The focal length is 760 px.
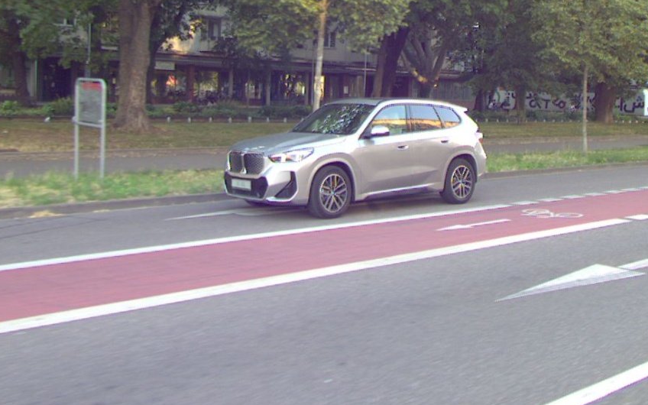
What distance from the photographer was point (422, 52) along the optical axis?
181 ft

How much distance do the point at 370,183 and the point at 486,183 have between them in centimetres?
476

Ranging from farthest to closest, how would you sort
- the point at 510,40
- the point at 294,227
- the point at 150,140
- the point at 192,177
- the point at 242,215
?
the point at 510,40
the point at 150,140
the point at 192,177
the point at 242,215
the point at 294,227

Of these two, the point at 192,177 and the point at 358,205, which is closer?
the point at 358,205

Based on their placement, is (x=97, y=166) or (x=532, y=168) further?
(x=532, y=168)

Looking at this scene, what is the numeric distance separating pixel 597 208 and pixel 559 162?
7702 millimetres

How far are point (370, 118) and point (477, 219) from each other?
209 centimetres

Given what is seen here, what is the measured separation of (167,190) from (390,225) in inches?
159

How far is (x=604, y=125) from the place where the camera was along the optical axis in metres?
32.5

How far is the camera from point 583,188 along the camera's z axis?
1392 centimetres

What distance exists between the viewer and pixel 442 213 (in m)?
10.5

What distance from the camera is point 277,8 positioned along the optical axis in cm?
1508

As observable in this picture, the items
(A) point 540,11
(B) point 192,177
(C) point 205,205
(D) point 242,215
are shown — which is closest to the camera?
(D) point 242,215

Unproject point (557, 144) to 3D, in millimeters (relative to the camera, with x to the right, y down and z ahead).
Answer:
(7752, -1862, 25097)

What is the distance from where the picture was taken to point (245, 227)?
9.20 m

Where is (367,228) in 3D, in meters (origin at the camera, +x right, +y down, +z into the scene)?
(0.52, 0.29, 9.14)

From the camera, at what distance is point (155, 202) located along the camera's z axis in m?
11.4

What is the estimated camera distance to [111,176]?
40.5 feet

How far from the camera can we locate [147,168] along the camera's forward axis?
566 inches

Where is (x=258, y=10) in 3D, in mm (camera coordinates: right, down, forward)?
(-1311, -3724, 15013)

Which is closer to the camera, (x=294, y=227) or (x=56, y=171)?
(x=294, y=227)

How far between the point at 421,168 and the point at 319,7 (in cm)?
524

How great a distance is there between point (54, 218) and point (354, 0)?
22.0ft
